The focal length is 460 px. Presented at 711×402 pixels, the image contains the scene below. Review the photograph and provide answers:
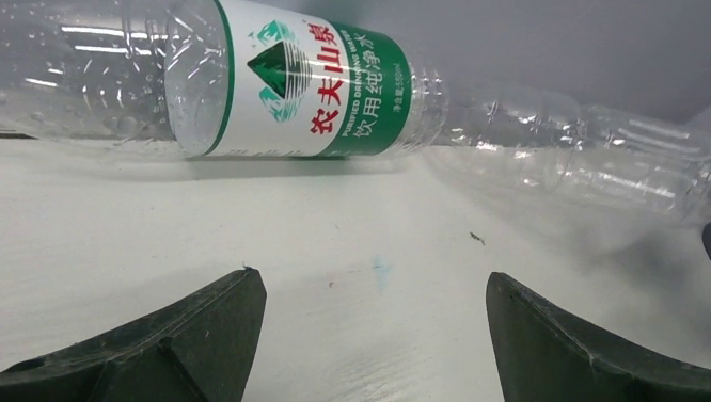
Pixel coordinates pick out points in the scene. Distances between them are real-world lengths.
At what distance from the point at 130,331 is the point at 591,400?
86 millimetres

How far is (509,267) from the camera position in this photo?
0.284 m

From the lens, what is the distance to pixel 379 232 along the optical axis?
0.241 m

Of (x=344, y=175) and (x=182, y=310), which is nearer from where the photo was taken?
(x=182, y=310)

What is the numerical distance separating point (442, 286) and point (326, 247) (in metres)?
0.070

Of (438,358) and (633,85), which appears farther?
(633,85)

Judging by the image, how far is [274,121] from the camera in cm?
18.4

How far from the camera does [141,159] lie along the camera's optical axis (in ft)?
0.634

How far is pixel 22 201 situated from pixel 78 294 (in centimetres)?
3.8

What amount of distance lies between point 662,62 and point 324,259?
0.439m

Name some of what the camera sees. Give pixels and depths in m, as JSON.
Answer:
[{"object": "green-labelled bottle", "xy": [291, 77], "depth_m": 0.182}]

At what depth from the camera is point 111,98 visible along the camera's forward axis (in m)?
0.156

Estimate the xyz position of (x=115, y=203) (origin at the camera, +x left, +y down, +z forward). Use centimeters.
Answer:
(8.8, 0.1, 17.7)

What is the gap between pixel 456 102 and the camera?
0.257 m

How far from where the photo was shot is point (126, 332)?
0.094 metres

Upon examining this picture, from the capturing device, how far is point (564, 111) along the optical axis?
1.003 ft

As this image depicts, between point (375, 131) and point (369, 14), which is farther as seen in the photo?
point (369, 14)

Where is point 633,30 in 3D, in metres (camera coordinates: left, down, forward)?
(-0.230, -0.141, 0.373)
